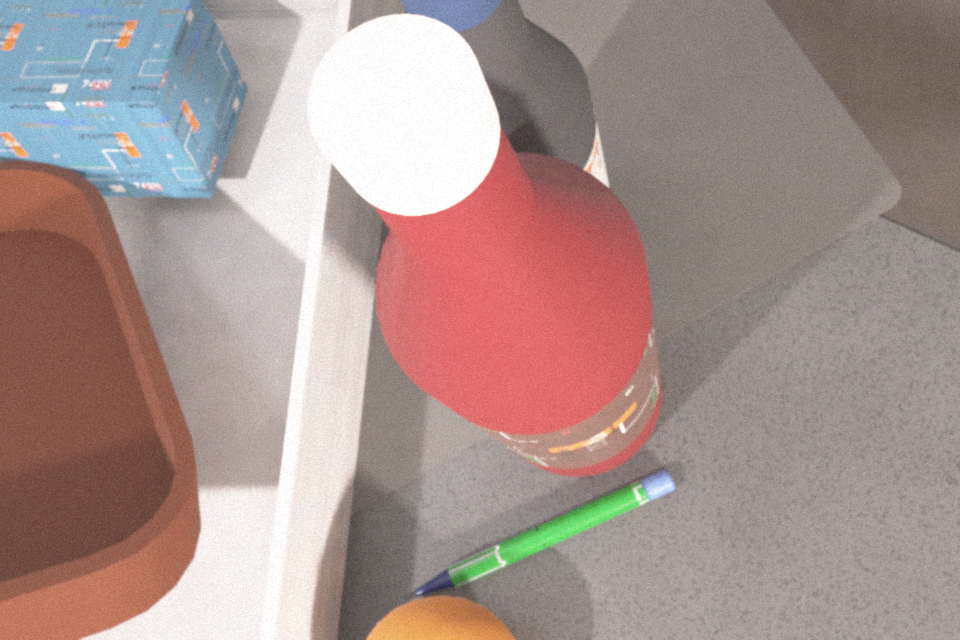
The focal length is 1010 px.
Euclidean the spot at pixel column 772, row 234–the bottle near column 491, row 253 = 11.0 inches.
range to the bottle near column 491, row 253 = 8.2 inches.
the pen near column 550, row 533 distance from viewpoint = 17.1 inches.
the spot at pixel column 82, row 53 camera range = 17.9 inches.
